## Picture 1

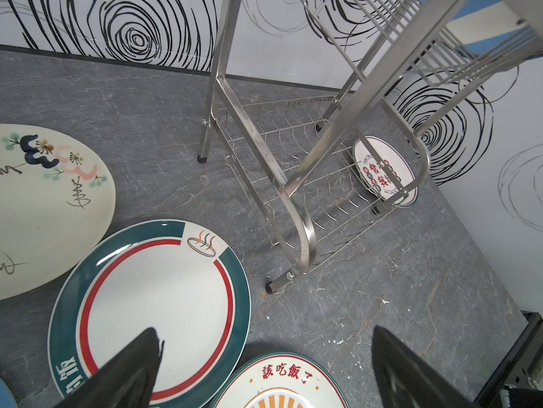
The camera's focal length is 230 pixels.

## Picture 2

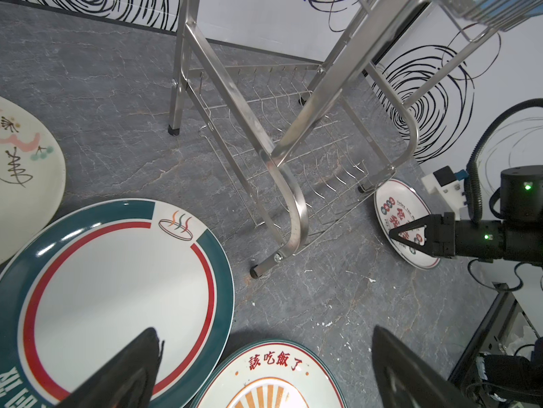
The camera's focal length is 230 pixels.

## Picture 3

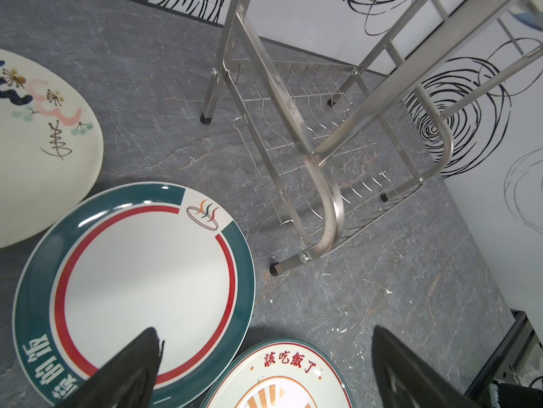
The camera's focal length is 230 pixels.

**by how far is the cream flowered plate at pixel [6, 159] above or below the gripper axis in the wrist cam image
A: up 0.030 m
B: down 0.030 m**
A: up 0.030 m

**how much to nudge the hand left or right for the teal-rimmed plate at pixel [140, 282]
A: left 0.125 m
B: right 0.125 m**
A: left 0.125 m

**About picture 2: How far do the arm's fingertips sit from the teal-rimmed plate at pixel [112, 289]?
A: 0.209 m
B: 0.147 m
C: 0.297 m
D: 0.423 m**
A: 0.209 m

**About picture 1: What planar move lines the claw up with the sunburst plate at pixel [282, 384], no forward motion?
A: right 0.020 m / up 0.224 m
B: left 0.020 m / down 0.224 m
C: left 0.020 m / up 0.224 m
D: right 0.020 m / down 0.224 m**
D: right 0.020 m / down 0.224 m

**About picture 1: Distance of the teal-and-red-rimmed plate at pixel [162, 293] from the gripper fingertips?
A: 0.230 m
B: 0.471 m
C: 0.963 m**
A: 0.230 m

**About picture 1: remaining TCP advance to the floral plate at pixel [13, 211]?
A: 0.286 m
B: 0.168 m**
B: 0.168 m

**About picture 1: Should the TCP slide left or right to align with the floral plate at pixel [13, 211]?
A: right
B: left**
B: left

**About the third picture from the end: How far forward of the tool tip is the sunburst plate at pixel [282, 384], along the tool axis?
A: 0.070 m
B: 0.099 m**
B: 0.099 m

